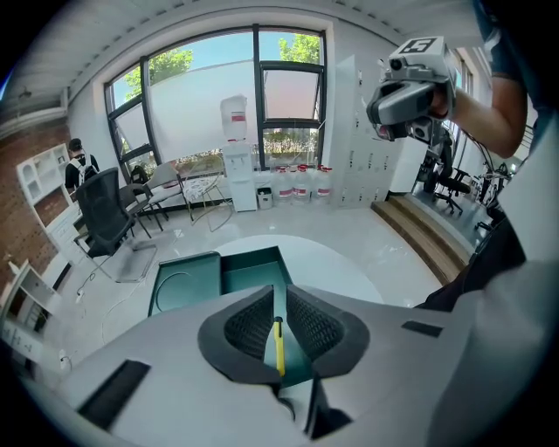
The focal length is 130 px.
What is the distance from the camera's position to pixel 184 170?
7.529 feet

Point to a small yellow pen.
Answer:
[279, 341]

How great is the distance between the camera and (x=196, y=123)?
180.3cm

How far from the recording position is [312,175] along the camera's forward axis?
207.2 cm

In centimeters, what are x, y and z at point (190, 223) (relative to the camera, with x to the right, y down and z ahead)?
(-140.5, 5.7, 185.0)

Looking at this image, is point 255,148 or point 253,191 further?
point 255,148

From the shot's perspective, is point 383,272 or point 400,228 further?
point 400,228

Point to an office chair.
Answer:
(109, 217)

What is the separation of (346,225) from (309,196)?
0.82 m

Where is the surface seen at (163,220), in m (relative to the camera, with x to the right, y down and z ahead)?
(-2.105, 0.002, 1.936)

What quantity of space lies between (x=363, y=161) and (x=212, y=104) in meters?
2.63

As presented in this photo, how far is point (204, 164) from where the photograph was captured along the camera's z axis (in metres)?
2.31

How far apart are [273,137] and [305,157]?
73.1 centimetres

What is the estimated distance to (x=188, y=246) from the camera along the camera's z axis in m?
1.48

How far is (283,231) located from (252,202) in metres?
0.72

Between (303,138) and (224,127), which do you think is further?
(303,138)

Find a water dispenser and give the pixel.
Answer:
(233, 154)

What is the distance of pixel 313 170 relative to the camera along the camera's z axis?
2137 millimetres

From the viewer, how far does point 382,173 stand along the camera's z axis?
5.932ft

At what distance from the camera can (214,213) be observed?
2.08 m
